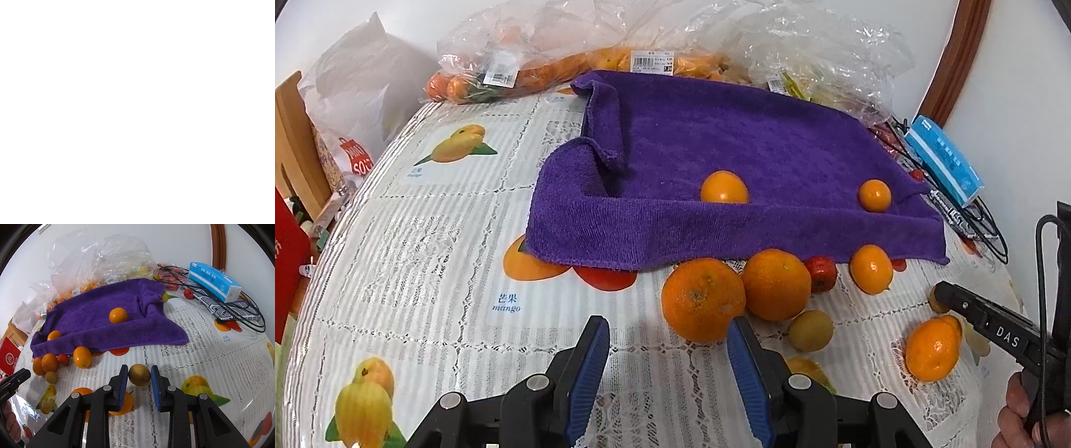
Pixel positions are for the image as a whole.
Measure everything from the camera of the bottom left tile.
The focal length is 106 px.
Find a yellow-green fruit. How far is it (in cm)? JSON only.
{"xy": [139, 376], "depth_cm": 11.2}
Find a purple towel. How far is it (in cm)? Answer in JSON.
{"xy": [96, 320], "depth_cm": 22.4}
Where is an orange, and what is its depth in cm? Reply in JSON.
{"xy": [82, 357], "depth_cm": 14.0}
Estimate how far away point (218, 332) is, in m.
0.15
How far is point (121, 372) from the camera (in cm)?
9.7
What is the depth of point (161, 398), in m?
0.07
